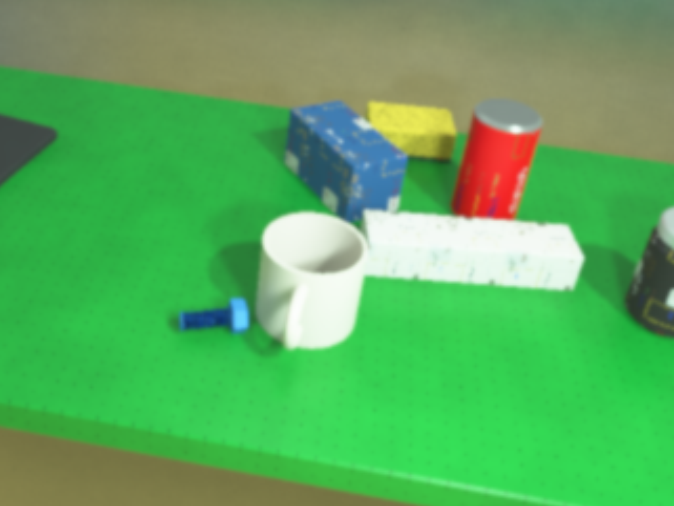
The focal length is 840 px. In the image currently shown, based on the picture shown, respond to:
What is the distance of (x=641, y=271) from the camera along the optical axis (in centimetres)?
77.1

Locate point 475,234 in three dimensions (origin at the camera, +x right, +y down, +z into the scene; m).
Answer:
(0.128, -0.020, 0.799)

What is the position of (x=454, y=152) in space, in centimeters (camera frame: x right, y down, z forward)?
(13.8, -12.1, 100.1)

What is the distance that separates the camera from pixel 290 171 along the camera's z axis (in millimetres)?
920

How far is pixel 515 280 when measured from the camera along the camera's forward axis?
80.5cm

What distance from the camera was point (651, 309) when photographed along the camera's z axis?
0.768 m

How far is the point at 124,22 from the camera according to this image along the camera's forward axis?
122.2cm

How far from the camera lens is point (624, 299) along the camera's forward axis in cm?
80.6

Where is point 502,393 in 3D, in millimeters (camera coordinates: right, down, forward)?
(130, 109, 697)

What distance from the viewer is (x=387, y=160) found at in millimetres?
832

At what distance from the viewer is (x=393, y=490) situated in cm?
62.8

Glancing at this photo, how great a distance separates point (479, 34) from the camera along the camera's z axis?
1.199m
